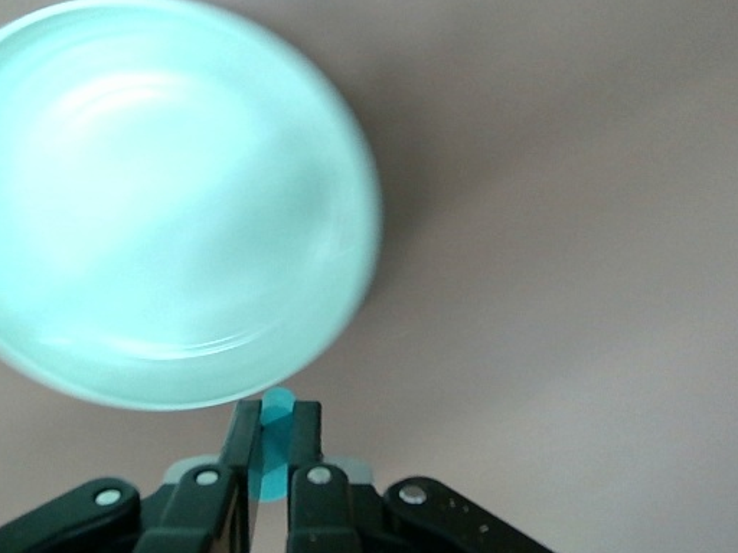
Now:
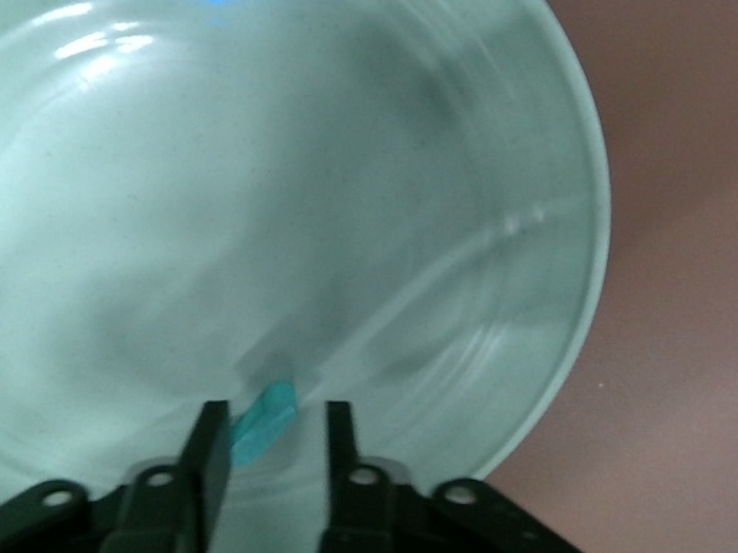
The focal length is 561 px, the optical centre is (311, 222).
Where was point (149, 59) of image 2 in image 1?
[158, 101]
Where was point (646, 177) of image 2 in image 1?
[425, 205]
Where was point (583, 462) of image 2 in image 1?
[391, 386]
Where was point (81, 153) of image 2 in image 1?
[116, 141]
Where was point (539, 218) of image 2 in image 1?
[348, 213]
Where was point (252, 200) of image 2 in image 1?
[201, 181]
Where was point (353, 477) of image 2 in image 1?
on the gripper
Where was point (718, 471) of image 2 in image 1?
[482, 410]
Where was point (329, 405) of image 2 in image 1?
on the gripper
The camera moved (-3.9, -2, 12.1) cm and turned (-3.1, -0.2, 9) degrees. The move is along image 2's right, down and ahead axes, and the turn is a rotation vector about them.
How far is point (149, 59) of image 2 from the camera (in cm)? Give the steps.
Match in image 1: (158, 101)
Lens distortion: small
With the camera's turn undone = (158, 101) rotated by (3.1, 0.2, -9) degrees = (139, 95)
Shift in y = 95 - 59 = 36 px
Pixels from centre = 95 - 222 = -127 px
Depth = (focal length * move down - pixels from centre * move ahead) / shift = (561 * (-2) - (-127) * 12.1) / 36 = (-1122 - (-1536.7)) / 36 = 414.7 / 36 = 11.5 cm
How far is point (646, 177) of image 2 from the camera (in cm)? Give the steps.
Match in image 1: (425, 205)
Lens distortion: small
With the camera's turn undone = (425, 205) rotated by (3.1, 0.2, -9) degrees = (421, 157)
Shift in x = 421 - 646 = -225 px
Pixels from centre = 421 - 311 = 110 px
Depth = (focal length * move right - pixels from centre * move ahead) / shift = (561 * (-3.9) - 110 * 12.1) / (-225) = (-2187.9 - 1331) / (-225) = -3518.9 / (-225) = 15.6 cm
